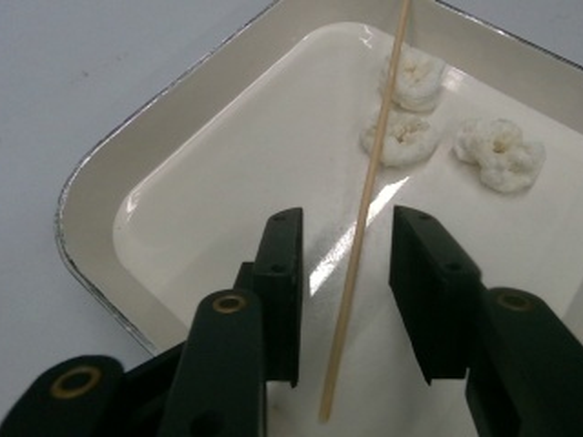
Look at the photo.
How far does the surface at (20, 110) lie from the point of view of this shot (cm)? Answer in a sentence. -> The surface at (20, 110) sits 15.5 cm from the camera.
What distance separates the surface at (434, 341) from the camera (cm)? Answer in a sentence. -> The z-distance from the camera to the surface at (434, 341) is 7.2 cm.
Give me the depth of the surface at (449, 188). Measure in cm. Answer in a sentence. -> From the viewpoint of this photo, the surface at (449, 188) is 12.8 cm away.
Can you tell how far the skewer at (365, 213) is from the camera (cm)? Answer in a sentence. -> The z-distance from the camera to the skewer at (365, 213) is 12.6 cm.
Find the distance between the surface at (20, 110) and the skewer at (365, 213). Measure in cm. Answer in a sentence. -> The direct distance between the surface at (20, 110) and the skewer at (365, 213) works out to 13.8 cm.
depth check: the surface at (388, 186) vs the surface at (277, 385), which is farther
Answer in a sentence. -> As for the surface at (388, 186) and the surface at (277, 385), the farther away is the surface at (388, 186).
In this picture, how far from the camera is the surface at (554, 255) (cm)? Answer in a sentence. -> Seen from the camera, the surface at (554, 255) lies at a depth of 11.6 cm.
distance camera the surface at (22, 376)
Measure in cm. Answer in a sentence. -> From where the picture was taken, the surface at (22, 376) is about 11.3 cm away.
